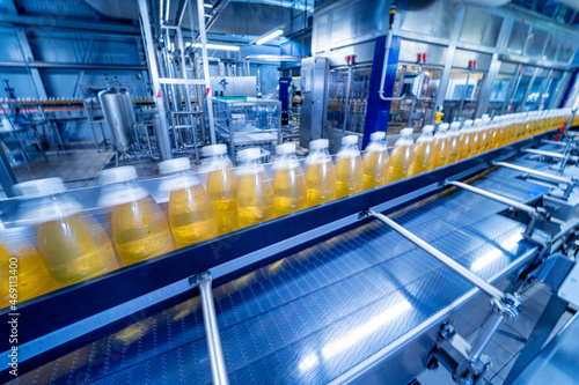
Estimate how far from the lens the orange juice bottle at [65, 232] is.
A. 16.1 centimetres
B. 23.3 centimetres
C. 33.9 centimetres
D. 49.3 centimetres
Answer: C
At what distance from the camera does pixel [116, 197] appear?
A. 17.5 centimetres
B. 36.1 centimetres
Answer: B
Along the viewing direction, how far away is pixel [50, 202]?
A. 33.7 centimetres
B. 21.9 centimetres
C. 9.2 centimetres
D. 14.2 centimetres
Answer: A
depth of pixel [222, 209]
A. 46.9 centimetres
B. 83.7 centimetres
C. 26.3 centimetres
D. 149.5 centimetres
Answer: A
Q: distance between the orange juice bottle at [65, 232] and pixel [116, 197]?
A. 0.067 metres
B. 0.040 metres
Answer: A
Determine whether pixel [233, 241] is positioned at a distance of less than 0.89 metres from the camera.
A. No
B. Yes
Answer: B
